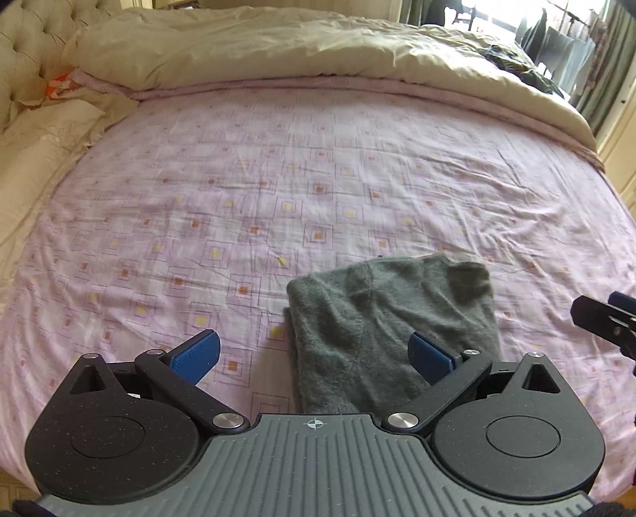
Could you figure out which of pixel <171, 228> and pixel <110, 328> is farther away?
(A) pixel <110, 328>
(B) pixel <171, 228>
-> (B)
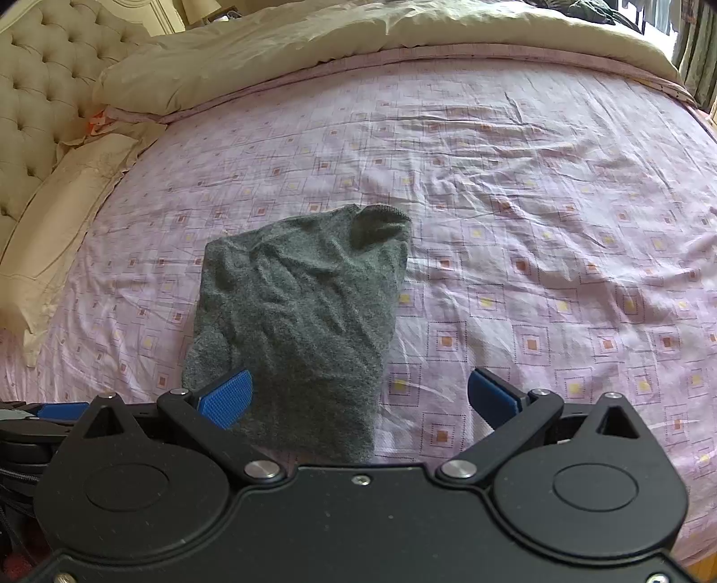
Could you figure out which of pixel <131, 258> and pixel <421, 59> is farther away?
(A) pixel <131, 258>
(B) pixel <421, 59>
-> (B)
